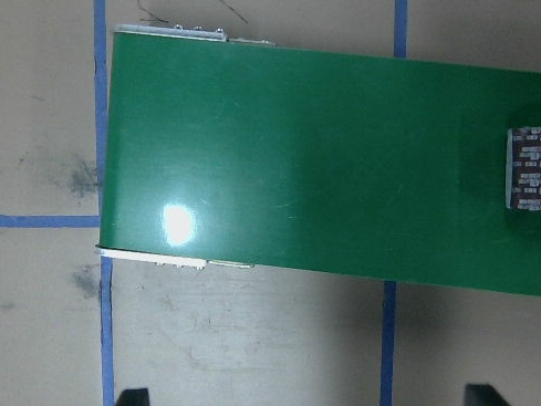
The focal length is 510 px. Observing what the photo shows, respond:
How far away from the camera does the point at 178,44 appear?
1.177 feet

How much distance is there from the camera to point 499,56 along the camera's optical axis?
41.6 centimetres

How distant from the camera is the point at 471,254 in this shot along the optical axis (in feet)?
1.195

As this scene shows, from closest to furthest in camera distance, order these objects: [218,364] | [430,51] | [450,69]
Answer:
[450,69] → [430,51] → [218,364]

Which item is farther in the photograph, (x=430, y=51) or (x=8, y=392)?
(x=8, y=392)

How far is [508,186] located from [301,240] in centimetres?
14.8

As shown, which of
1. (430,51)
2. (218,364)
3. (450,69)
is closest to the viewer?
(450,69)

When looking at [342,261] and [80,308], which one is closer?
[342,261]

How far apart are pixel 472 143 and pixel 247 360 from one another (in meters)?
0.257

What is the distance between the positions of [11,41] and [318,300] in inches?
13.42

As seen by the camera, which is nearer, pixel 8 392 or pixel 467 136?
pixel 467 136

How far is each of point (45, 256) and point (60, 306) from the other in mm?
47

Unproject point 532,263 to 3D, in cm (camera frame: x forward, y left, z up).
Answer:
(36.4, -18.6, -4.3)

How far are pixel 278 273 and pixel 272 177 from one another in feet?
0.356

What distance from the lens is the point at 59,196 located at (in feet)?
1.449

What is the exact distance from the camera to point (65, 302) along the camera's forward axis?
0.449 meters

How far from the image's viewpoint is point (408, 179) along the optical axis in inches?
14.27

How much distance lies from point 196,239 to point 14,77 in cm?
22.1

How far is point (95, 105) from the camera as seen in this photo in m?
0.433

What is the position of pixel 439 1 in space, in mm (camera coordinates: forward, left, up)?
(415, -136, 162)

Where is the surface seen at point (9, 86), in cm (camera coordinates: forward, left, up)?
(43.5, 22.3, 9.9)

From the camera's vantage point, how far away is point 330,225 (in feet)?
1.198

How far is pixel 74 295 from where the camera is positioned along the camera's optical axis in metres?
0.449
